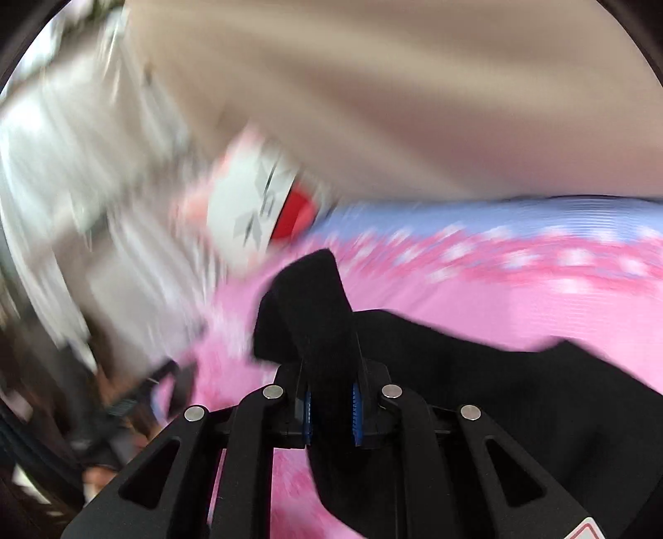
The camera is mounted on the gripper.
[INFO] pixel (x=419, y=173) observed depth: 45 centimetres
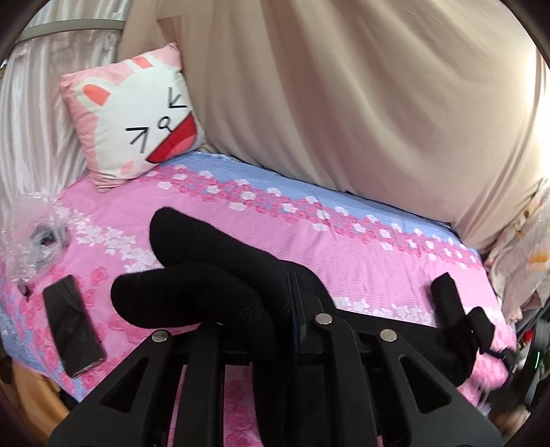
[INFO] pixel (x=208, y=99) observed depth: 49 centimetres
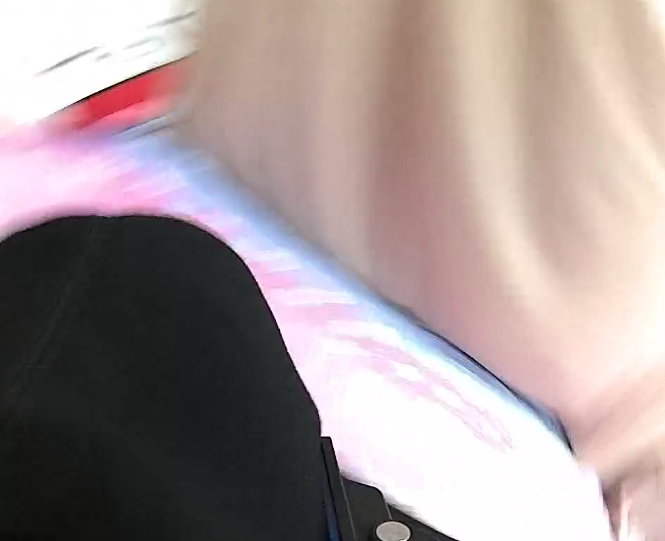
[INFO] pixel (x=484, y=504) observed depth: 43 centimetres
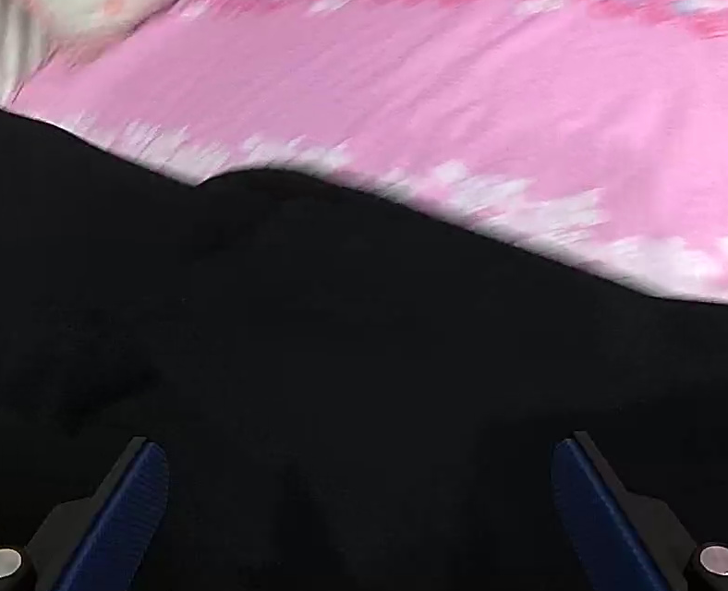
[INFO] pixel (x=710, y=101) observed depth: 26 centimetres
